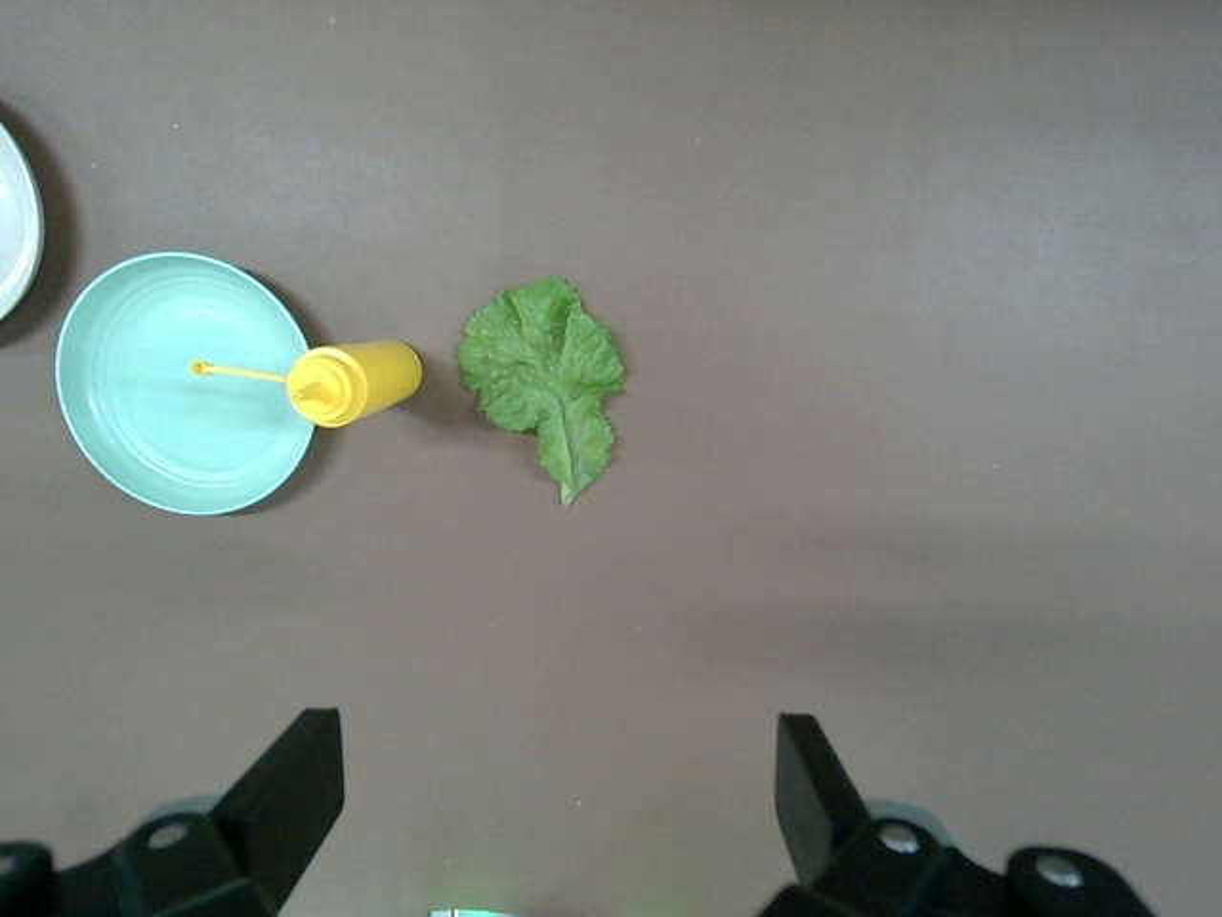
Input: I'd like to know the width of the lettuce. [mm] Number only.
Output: 146
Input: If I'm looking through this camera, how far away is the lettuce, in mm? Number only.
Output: 560
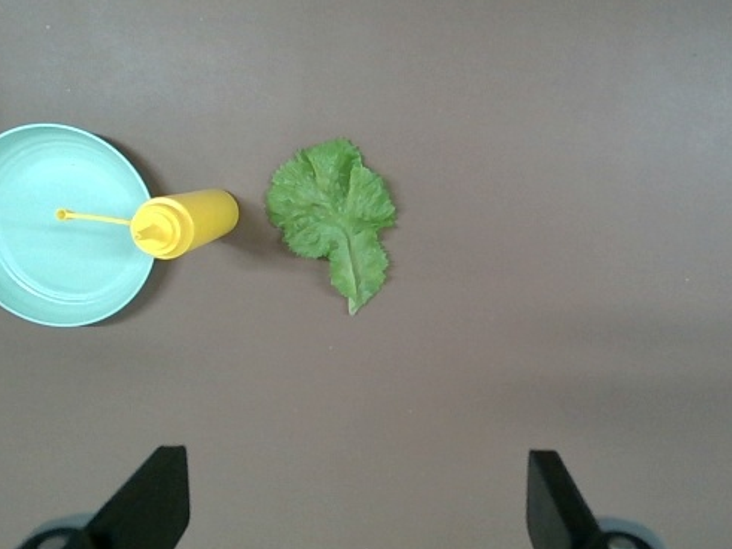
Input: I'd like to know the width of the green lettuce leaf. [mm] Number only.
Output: 149
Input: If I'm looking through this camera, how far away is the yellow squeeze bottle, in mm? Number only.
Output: 436
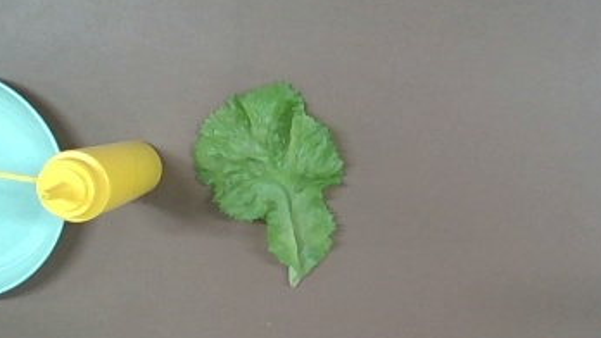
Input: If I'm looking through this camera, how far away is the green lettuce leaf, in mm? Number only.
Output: 562
